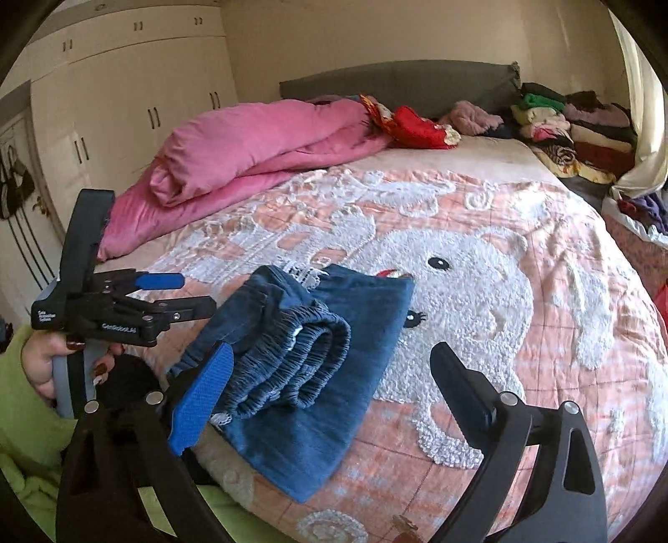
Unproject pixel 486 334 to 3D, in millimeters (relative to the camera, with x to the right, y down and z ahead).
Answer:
(154, 59, 216)

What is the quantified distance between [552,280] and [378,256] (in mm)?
249

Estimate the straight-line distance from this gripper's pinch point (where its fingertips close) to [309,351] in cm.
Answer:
9.2

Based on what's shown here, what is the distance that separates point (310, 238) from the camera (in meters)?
0.43

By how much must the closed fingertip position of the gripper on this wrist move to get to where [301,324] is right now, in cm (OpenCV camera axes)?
(-2.5, 0.4, 7.6)

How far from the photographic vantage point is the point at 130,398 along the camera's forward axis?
226mm

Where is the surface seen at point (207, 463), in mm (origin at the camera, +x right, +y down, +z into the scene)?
(-136, 208, 201)

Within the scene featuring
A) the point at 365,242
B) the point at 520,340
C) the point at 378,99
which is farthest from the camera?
the point at 378,99

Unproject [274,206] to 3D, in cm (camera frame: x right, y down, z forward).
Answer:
(-13.0, -15.4, 56.1)

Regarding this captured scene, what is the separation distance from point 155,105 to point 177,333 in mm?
2533

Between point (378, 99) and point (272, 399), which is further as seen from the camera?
point (378, 99)

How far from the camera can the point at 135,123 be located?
1.48m

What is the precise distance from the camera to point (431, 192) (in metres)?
0.52

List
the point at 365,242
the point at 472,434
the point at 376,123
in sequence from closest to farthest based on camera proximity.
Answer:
the point at 472,434, the point at 365,242, the point at 376,123

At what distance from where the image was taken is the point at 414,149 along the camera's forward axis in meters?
0.98

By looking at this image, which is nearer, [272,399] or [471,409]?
[471,409]

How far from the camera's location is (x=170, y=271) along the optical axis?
439mm

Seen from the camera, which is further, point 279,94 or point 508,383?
point 279,94

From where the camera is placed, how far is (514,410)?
2.26 inches

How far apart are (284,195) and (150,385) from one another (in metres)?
0.50

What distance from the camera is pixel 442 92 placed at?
1435 millimetres

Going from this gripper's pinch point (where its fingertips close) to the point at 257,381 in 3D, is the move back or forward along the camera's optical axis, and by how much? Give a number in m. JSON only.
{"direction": "forward", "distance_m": 0.053}

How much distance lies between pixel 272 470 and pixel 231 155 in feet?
2.18

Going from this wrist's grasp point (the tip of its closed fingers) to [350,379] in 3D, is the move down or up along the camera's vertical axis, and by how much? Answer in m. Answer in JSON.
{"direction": "down", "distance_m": 0.054}

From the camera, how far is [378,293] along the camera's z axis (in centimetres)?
26.2

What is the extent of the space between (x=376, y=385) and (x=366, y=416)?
29 mm

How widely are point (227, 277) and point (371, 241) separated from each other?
23.3cm
